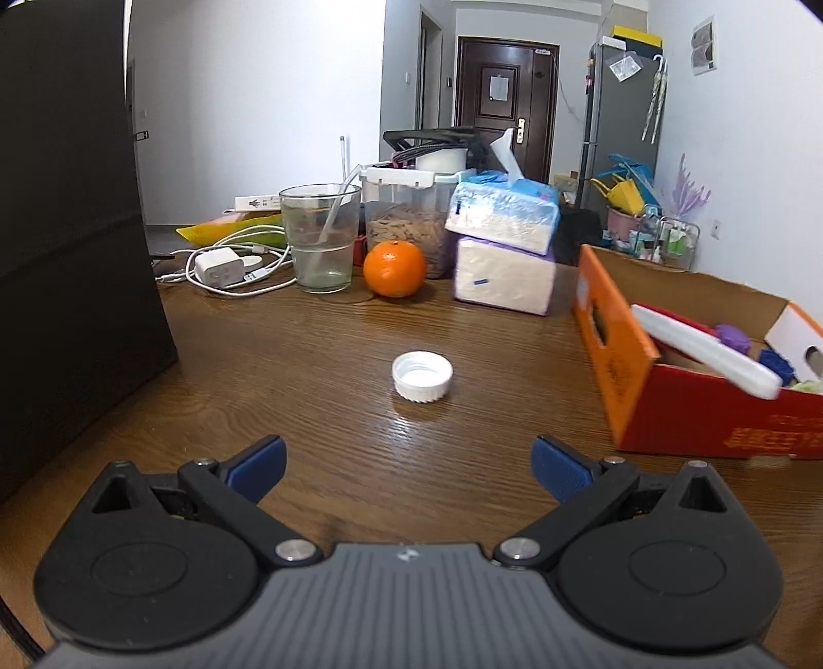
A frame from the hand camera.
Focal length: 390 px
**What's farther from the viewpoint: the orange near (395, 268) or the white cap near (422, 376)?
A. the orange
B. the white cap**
A. the orange

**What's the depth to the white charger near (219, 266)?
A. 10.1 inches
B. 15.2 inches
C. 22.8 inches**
B. 15.2 inches

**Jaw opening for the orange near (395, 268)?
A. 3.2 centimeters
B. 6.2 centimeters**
B. 6.2 centimeters

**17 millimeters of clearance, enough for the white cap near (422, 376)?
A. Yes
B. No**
B. No

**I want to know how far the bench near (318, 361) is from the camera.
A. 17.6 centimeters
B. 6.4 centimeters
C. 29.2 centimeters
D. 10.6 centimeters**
C. 29.2 centimeters

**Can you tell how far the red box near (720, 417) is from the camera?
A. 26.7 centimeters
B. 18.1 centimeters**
B. 18.1 centimeters

